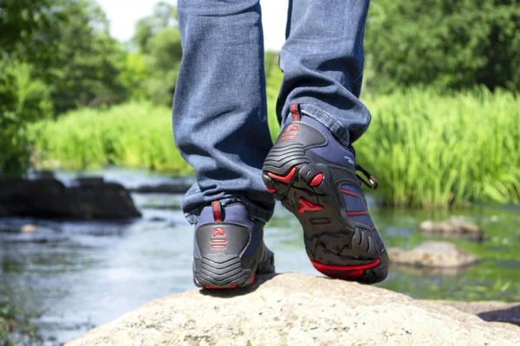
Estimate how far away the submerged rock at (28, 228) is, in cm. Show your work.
Opposite edges: (20, 229), (37, 227)
Actual span ~ 15.2 cm
Span in pixels = sqrt((37 - 20)**2 + (229 - 227)**2) = 17 px
Focal length ~ 740 px
Distance = focal length * actual span / span in pixels = 740 * 15.2 / 17 = 661.6 cm
